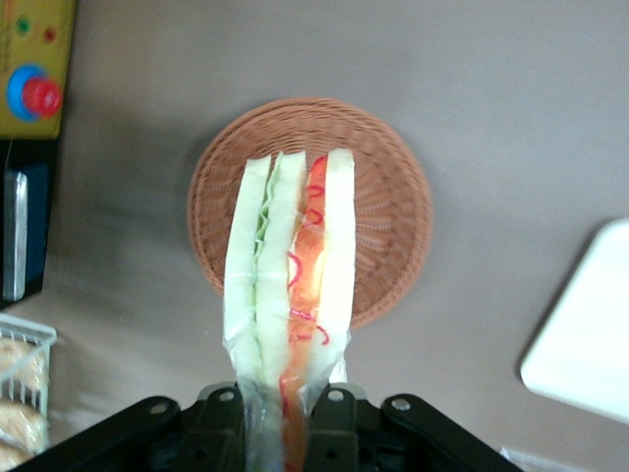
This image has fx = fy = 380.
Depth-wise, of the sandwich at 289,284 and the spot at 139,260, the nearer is the sandwich at 289,284.
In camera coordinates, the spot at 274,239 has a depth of 5.4 inches.
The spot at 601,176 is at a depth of 18.3 inches.
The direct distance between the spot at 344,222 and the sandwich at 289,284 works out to 1.2 inches.
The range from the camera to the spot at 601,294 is 20.0 inches.
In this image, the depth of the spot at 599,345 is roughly 20.9 inches.
